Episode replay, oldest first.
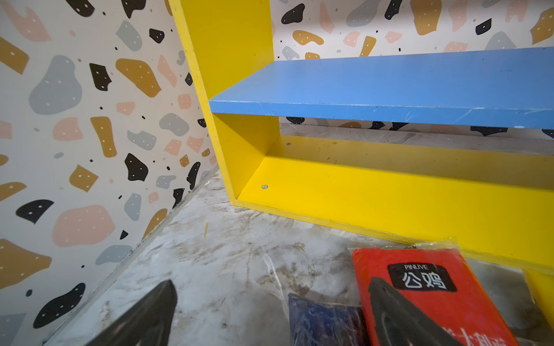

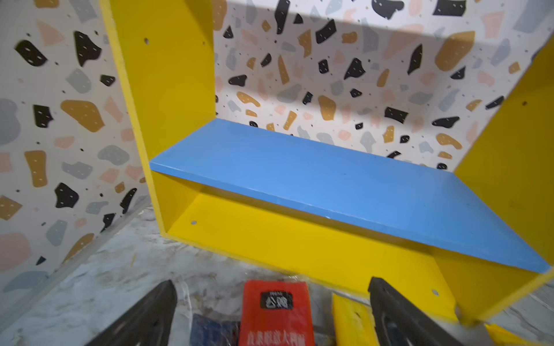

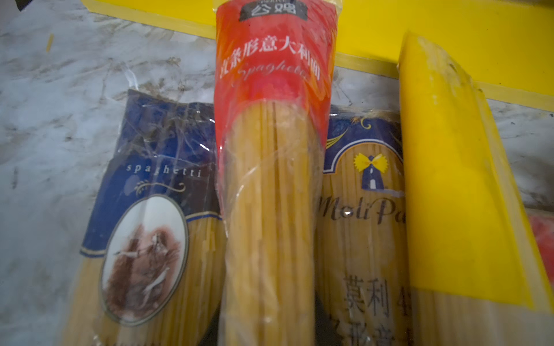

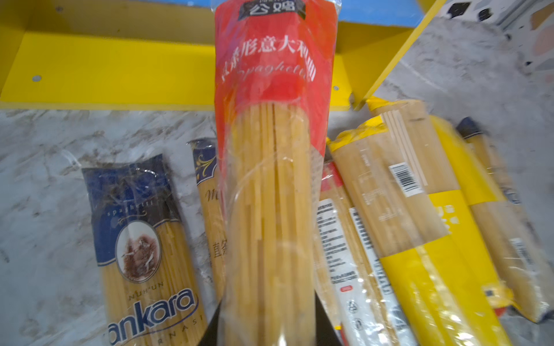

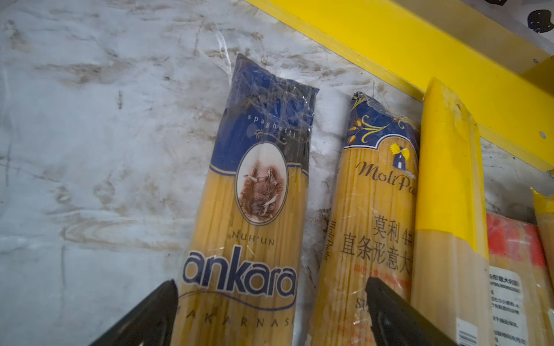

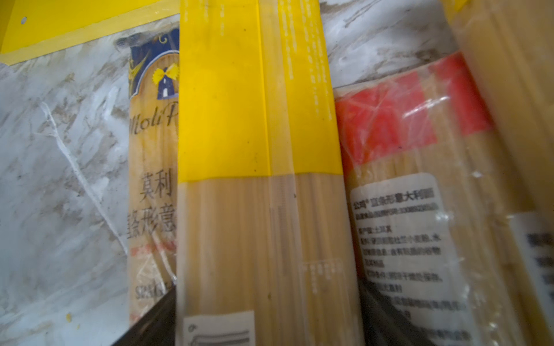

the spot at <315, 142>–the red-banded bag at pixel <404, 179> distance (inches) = 1.6
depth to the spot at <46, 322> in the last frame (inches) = 6.0
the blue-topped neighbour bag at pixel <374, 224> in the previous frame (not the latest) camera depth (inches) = 5.7
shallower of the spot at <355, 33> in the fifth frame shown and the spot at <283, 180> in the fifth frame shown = spot at <283, 180> in the fifth frame shown
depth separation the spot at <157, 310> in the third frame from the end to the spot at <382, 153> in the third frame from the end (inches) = 2.3
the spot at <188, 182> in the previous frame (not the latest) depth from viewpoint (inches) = 6.1
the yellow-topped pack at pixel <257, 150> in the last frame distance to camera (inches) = 3.1
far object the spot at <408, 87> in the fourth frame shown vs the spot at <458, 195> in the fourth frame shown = spot at <408, 87> in the fourth frame shown
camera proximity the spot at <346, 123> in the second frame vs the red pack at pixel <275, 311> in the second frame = red pack at pixel <275, 311> in the second frame
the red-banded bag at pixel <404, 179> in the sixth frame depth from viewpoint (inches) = 3.2
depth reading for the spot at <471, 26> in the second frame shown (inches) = 14.2
